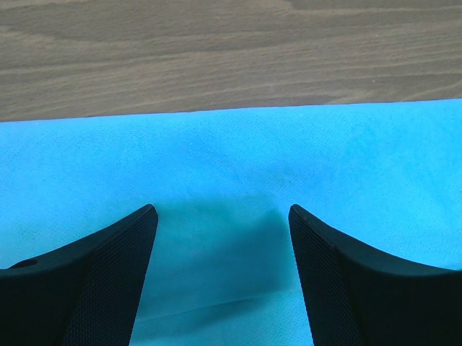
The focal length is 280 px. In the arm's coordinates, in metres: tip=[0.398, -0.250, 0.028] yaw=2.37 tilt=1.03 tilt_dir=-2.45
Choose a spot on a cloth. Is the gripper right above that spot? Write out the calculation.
Cloth: pixel (374, 169)
Where the gripper would land: (218, 212)
Gap right in the image ≈ 0.097 m
Gap up in the image ≈ 0.026 m
Image right, in the arm's axes = (cos(yaw), sin(yaw)) = (cos(2.37), sin(2.37)) = (-0.717, 0.697)
Image up, in the arm's axes = (-sin(yaw), cos(yaw)) = (-0.697, -0.717)
Move = gap right × image right + gap up × image up = 0.097 × (-0.717, 0.697) + 0.026 × (-0.697, -0.717) = (-0.088, 0.049) m
Target = tip + move = (0.398, -0.250) + (-0.088, 0.049) = (0.310, -0.201) m
Distance to move = √((-0.088)² + 0.049²) = 0.101 m
Lined up (within 0.02 m)? 0.101 ≥ 0.02, so no
